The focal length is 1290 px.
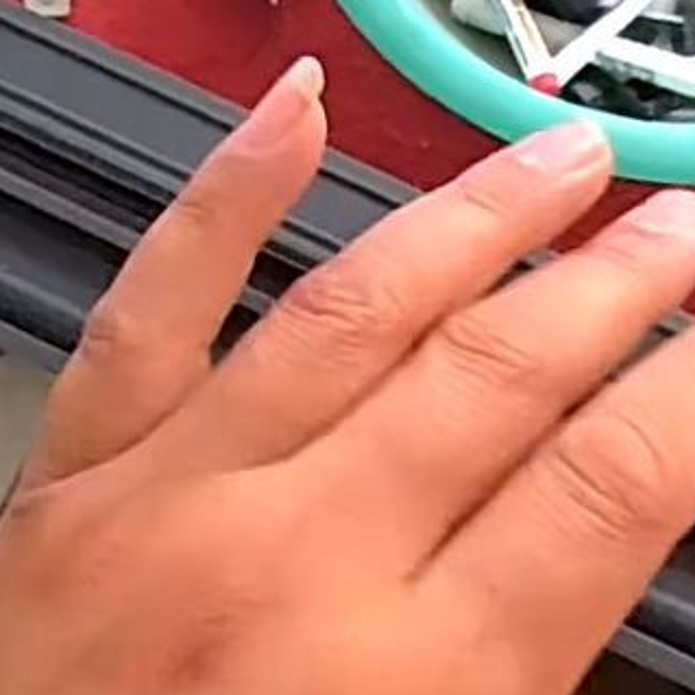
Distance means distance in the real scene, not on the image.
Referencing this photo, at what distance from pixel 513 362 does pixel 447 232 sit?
0.084 ft

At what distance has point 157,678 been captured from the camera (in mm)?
178

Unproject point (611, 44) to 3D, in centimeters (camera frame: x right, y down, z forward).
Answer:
(11.0, -12.7, 53.5)

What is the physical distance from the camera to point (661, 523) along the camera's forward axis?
184 millimetres

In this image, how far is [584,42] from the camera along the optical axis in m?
0.534

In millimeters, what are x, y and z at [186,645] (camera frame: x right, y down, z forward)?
(-22, 40, 178)

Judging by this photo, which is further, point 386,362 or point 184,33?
point 184,33

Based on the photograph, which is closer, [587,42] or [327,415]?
[327,415]

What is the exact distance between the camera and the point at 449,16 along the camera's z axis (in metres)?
0.550

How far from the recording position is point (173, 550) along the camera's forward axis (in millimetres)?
185

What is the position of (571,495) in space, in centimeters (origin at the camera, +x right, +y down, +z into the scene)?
(3.2, 2.1, 18.4)

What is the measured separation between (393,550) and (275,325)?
1.51 inches

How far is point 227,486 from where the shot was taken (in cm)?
18.8

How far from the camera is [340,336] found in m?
0.193

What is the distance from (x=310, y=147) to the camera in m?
0.201

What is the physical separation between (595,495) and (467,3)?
0.411 metres

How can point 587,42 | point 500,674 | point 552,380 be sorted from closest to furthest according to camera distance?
point 500,674 → point 552,380 → point 587,42

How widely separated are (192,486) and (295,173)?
5.1 cm

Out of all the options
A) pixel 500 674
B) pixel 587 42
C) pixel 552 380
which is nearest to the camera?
pixel 500 674

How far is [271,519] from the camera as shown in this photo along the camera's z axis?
0.603 ft

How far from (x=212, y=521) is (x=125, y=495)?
16 millimetres

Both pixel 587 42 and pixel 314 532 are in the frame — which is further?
pixel 587 42
